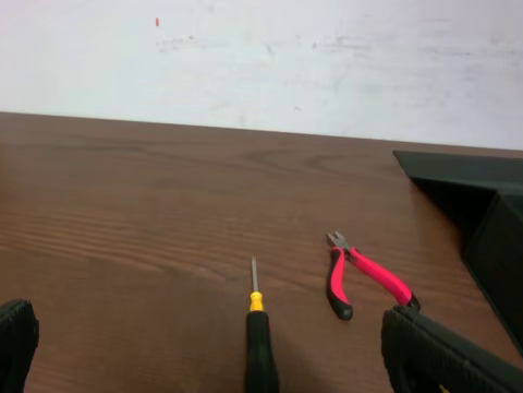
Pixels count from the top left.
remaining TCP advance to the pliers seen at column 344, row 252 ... 0.22 metres
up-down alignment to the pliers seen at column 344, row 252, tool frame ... 0.13 metres down
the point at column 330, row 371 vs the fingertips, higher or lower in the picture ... lower
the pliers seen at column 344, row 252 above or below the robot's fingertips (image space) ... above
